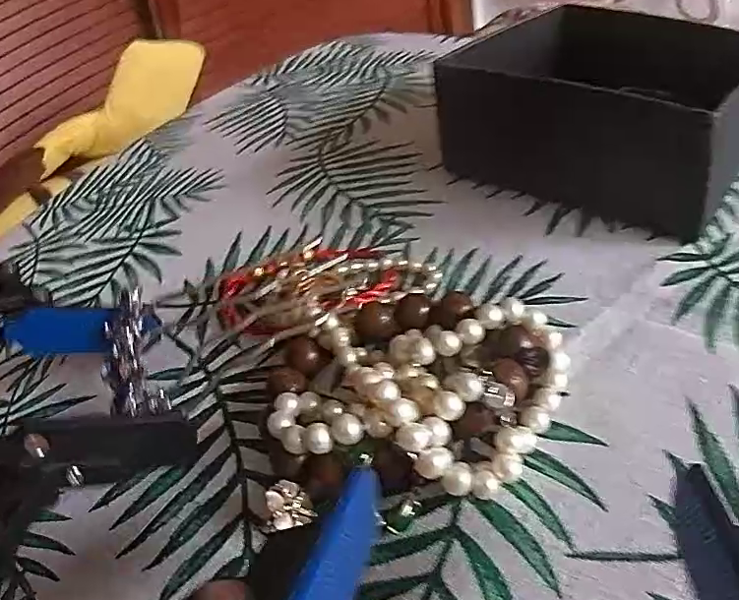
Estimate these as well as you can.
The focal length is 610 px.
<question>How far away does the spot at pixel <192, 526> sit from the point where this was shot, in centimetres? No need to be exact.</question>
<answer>About 17 centimetres.</answer>
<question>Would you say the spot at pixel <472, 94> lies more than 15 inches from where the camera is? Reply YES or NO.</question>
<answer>NO</answer>
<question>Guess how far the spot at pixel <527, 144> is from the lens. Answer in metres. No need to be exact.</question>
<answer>The camera is 0.24 metres from the spot at pixel <527, 144>.</answer>
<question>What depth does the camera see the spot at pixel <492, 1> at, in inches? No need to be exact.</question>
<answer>88 inches.</answer>
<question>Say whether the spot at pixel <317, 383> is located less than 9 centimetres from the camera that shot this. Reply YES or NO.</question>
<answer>NO</answer>
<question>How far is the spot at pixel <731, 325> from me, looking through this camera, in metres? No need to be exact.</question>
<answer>0.18 metres from the camera.</answer>
